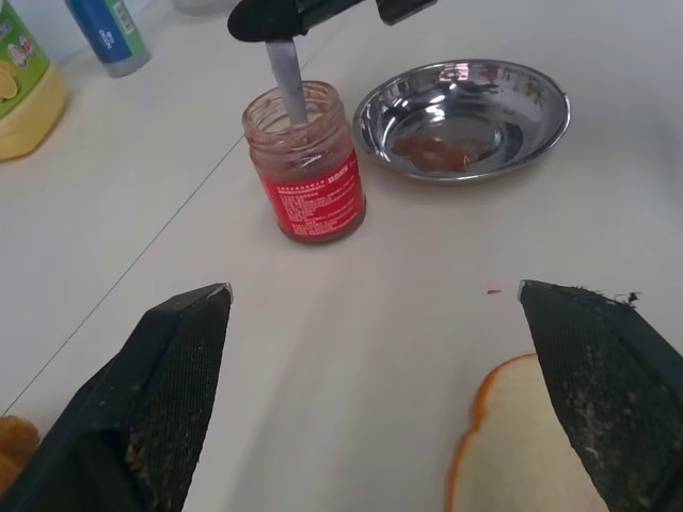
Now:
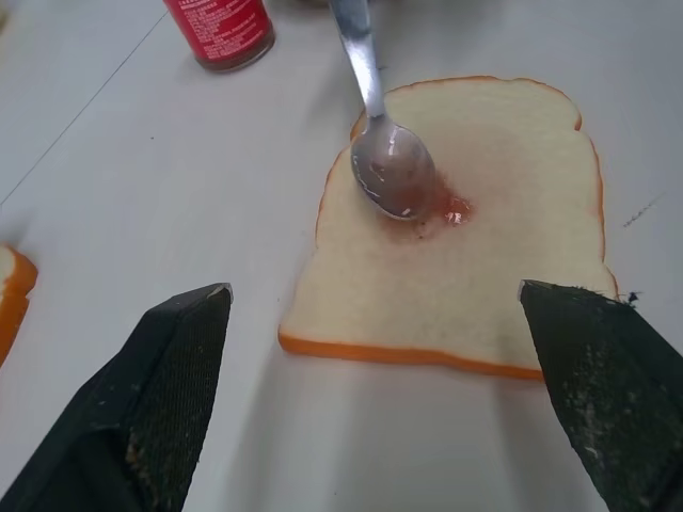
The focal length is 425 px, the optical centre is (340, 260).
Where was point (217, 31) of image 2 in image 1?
[311, 215]
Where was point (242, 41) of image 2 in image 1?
[335, 224]
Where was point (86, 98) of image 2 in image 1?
[150, 236]
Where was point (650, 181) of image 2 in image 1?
out of view
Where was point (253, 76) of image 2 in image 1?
[341, 261]
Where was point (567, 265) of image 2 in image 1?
out of view
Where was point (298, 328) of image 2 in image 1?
out of view
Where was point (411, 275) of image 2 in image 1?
out of view
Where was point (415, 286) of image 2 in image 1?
out of view
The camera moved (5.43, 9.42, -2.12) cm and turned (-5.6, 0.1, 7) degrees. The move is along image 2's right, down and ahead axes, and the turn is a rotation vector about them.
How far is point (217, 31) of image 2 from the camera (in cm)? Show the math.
Same point in image 1: (311, 215)
Lens distortion: small
Corrected for the turn = (311, 215) rotated by (5.6, -0.1, -7) degrees = (302, 177)
Parallax in y = 177 - 31 = 146 px
Pixels from centre = 177 - 260 = -83 px
Depth = (focal length * move down - pixels from centre * move ahead) / parallax = (425 * 9.42 - (-83) * (-2.12)) / 146 = (4003.5 - 175.96) / 146 = 3827.54 / 146 = 26.2 cm
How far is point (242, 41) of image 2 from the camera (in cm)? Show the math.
Same point in image 1: (335, 224)
Lens distortion: small
Corrected for the turn = (335, 224) rotated by (5.6, -0.1, -7) degrees = (327, 183)
Parallax in y = 183 - 41 = 142 px
Pixels from centre = 183 - 260 = -77 px
Depth = (focal length * move down - pixels from centre * move ahead) / parallax = (425 * 9.42 - (-77) * (-2.12)) / 142 = (4003.5 - 163.24) / 142 = 3840.26 / 142 = 27.0 cm
